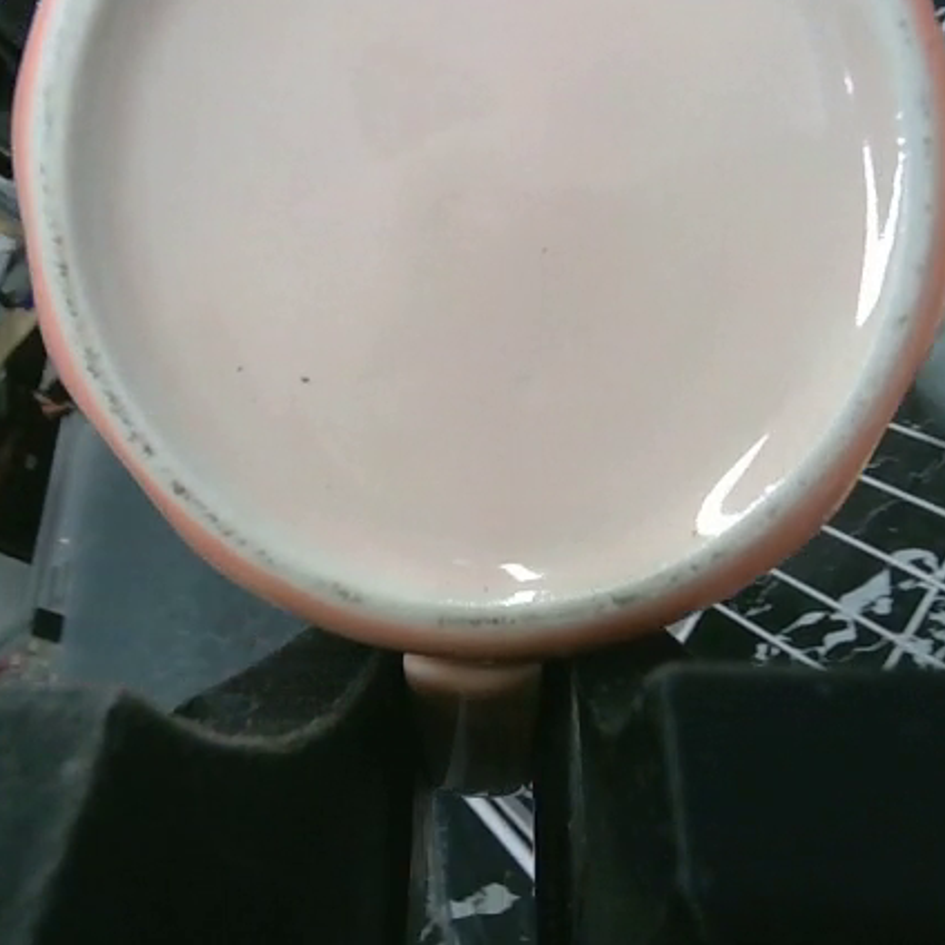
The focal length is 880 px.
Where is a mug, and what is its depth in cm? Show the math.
Pixel: (489, 244)
Opposite edges: (41, 310), (941, 310)
Apparent size = 941 - 41 = 900 px
True size ≈ 7.3 cm
Distance = focal length · true size / apparent size = 880 · 7.3 / 900 = 7.1 cm
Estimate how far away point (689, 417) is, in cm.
7.3
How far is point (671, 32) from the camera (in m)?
0.07
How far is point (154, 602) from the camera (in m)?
0.76
